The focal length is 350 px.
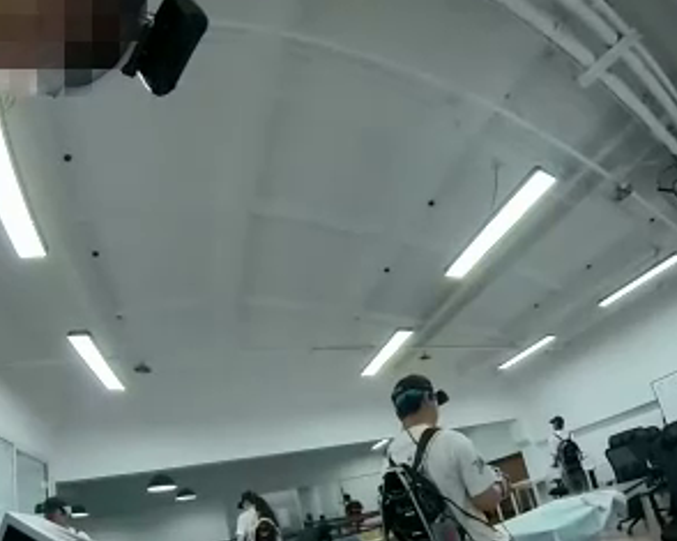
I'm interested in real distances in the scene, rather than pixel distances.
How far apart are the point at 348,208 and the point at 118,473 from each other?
163.21 inches

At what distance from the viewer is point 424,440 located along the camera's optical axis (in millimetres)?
1181

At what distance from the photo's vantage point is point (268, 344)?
4899 millimetres

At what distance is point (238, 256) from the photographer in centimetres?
362.8

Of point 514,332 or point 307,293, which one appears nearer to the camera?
point 307,293

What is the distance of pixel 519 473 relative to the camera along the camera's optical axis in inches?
166.64

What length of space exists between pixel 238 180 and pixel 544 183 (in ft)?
7.48

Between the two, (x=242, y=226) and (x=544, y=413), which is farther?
(x=544, y=413)

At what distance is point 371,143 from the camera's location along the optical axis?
2.85 m

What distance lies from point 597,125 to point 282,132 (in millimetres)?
2508

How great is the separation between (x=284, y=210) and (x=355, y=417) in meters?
3.13

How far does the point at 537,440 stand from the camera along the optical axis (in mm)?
4809

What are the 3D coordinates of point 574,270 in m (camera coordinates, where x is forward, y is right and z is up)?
(4.108, 3.119, 0.189)

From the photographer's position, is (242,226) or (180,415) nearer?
(242,226)

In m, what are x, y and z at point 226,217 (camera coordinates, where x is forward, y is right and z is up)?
(3.242, -0.971, 0.480)

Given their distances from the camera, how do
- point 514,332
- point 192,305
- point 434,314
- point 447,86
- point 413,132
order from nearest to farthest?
point 447,86
point 413,132
point 192,305
point 434,314
point 514,332

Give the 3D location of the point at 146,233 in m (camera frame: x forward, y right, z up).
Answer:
(3.197, -1.702, 0.394)

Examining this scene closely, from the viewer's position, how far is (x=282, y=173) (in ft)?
9.80

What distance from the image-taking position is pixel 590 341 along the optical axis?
4.73m

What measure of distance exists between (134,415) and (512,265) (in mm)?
5166

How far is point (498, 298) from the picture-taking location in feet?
14.70

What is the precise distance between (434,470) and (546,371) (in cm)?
533.0

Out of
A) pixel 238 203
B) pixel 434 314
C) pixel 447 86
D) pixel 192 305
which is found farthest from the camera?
pixel 434 314
